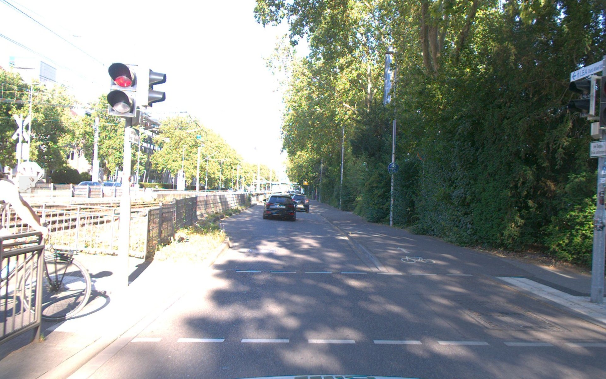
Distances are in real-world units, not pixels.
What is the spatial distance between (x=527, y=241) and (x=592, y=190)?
1.88m

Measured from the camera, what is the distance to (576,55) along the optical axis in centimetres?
1000

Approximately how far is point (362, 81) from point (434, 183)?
29639 mm

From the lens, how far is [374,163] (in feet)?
101

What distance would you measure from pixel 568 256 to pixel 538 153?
263 cm

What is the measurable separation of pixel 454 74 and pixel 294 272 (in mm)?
8505

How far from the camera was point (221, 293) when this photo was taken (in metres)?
7.70

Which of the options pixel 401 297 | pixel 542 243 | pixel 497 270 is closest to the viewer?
pixel 401 297

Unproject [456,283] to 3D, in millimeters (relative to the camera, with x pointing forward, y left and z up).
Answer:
(8970, -2609, -1626)

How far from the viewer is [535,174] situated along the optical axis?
1257 cm

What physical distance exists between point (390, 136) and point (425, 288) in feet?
75.6

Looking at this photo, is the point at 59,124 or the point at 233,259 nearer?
the point at 233,259

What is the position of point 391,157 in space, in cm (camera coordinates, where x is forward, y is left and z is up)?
(2773, -455, 151)

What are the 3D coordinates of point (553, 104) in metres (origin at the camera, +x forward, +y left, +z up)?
(11.20, -5.40, 1.73)

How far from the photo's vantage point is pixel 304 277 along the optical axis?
30.7ft

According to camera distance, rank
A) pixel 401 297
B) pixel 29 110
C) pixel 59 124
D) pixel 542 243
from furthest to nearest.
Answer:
pixel 59 124 → pixel 29 110 → pixel 542 243 → pixel 401 297

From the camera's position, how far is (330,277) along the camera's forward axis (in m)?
9.37

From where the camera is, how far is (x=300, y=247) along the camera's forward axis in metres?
14.9

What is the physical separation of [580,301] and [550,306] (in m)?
0.67

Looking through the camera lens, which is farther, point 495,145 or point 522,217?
point 495,145

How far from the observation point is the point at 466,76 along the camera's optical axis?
15.5 m

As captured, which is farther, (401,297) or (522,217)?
(522,217)

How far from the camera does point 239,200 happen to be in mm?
40435
